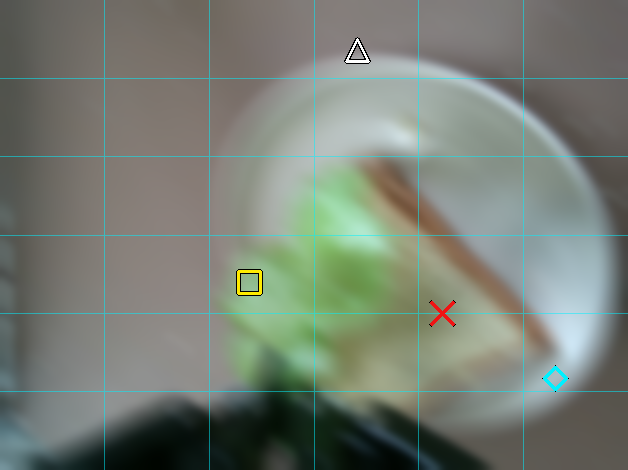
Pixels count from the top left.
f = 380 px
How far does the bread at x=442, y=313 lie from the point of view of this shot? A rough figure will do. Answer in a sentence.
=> Looking through the camera, the bread at x=442, y=313 is about 18 cm away.
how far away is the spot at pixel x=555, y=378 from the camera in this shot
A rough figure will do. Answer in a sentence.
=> The spot at pixel x=555, y=378 is at a depth of 17 cm.
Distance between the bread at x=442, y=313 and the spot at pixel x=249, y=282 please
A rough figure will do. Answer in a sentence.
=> The vector from the bread at x=442, y=313 to the spot at pixel x=249, y=282 has a length of 9 cm.
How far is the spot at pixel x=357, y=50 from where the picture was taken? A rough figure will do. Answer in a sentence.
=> The spot at pixel x=357, y=50 appears at a camera distance of 18 cm.
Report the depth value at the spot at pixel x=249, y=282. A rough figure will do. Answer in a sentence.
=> The spot at pixel x=249, y=282 lies at roughly 16 cm from the camera.
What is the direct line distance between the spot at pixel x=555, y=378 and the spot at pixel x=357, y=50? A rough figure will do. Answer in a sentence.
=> The 3D distance between the spot at pixel x=555, y=378 and the spot at pixel x=357, y=50 comes to 18 cm.
